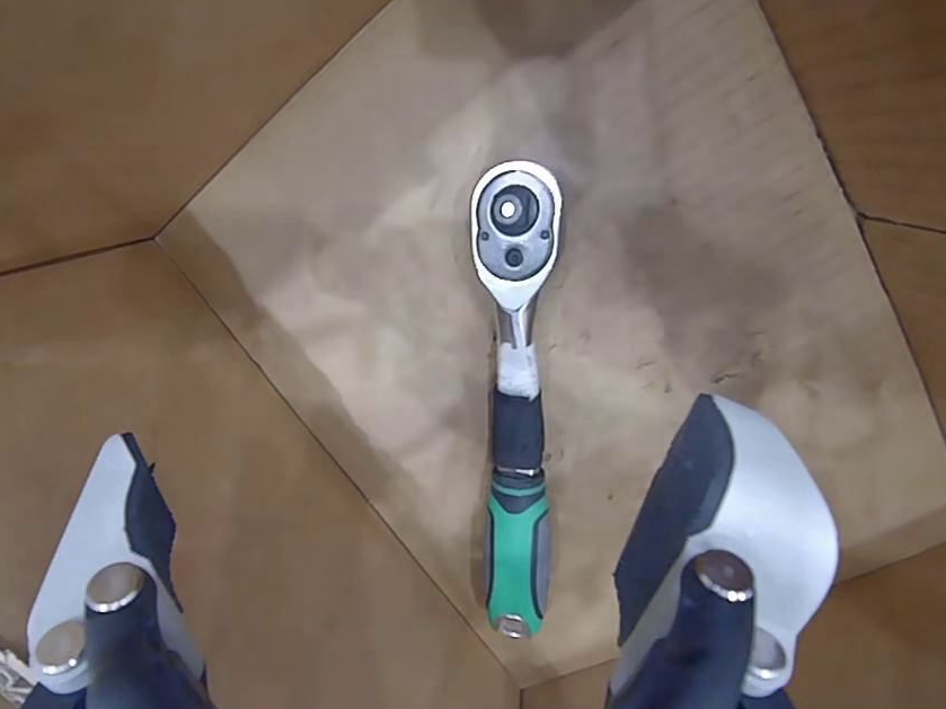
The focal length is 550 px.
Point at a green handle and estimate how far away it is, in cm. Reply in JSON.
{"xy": [515, 555], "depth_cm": 23.3}
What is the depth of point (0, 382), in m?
0.15
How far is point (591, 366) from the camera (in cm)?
21.5
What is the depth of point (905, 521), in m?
0.22
